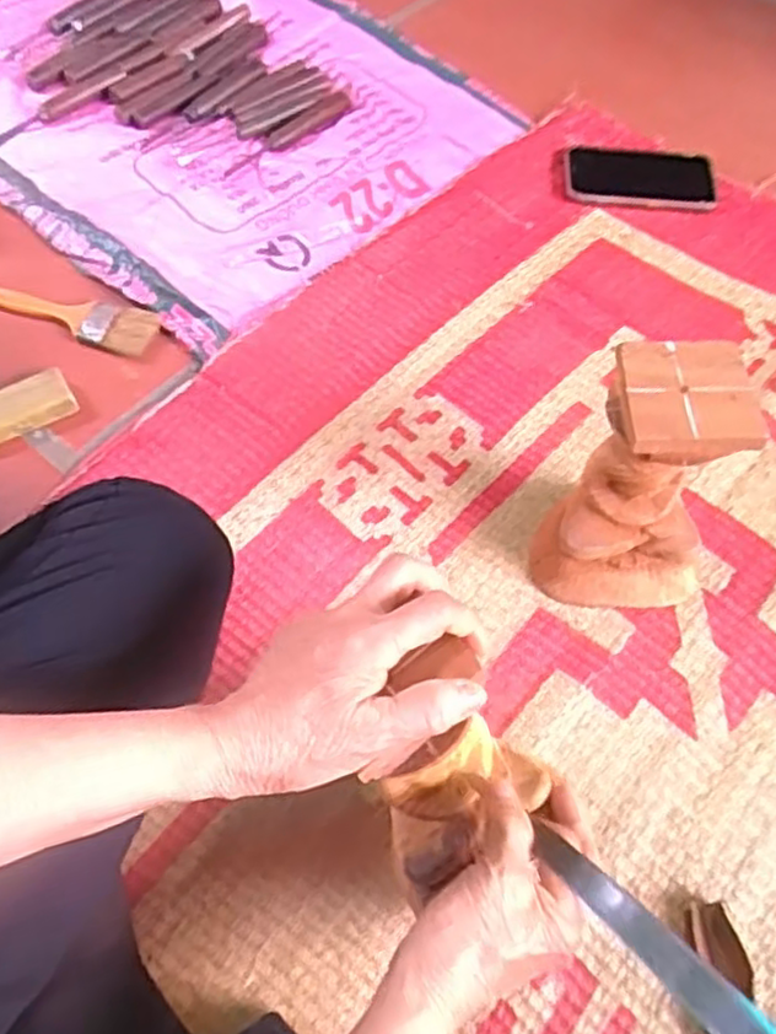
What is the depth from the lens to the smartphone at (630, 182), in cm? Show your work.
Edge pixels: (563, 174), (714, 183)
Real size parallel to the image plane: about 15.1 cm
Size in pixels = sqrt((714 - 563)^2 + (183 - 174)^2) = 151 px
Focal length: about 810 px
Distance = focal length * real size / size in pixels = 810 * 15.1 / 151 = 81.0 cm
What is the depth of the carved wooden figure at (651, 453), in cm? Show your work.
Edge pixels: (714, 342), (598, 607)
Real size parallel to the image plane: about 19.6 cm
Size in pixels = sqrt((714 - 598)^2 + (607 - 342)^2) = 289 px
Distance = focal length * real size / size in pixels = 810 * 19.6 / 289 = 54.9 cm
